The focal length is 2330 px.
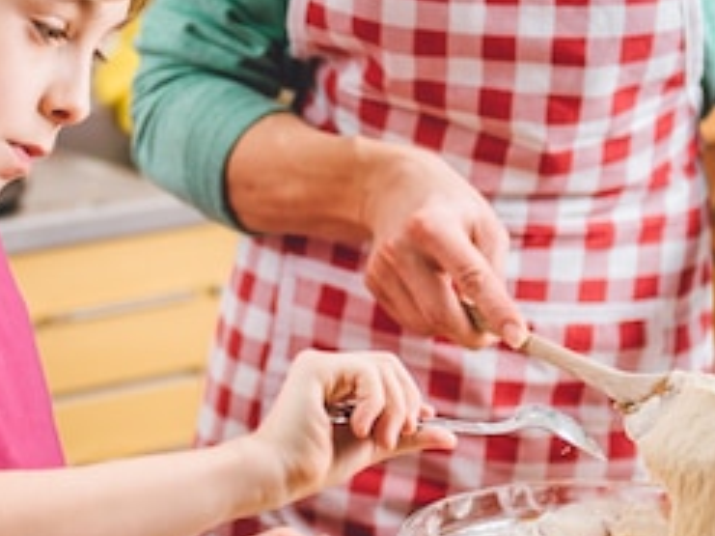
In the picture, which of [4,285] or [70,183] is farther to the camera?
[70,183]

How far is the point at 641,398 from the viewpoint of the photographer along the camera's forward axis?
1.36m

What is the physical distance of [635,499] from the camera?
1.46 metres

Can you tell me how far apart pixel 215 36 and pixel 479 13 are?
0.21m

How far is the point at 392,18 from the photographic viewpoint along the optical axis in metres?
1.68

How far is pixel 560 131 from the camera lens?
1.70 m

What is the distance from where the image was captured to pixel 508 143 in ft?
5.61

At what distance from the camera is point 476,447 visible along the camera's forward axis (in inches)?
66.8

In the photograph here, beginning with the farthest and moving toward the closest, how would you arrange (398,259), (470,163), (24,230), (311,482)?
(24,230), (470,163), (398,259), (311,482)

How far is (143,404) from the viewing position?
269 centimetres

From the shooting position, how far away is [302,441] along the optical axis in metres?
1.22

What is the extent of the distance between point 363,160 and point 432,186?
0.09 meters

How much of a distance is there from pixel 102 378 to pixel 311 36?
0.99 m

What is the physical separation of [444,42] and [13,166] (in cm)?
42

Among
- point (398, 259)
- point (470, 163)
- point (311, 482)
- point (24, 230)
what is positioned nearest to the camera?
point (311, 482)

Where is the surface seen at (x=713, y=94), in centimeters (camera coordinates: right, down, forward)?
(27, -13, 178)

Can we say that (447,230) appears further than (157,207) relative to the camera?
No

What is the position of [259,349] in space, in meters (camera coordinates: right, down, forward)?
(-0.08, 0.06, 1.78)

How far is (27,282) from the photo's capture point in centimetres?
255

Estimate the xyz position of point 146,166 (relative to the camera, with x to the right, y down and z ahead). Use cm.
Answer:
(-16, -8, 180)

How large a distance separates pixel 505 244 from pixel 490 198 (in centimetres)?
25

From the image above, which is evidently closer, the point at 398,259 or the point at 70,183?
the point at 398,259

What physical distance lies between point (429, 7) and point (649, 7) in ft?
0.51
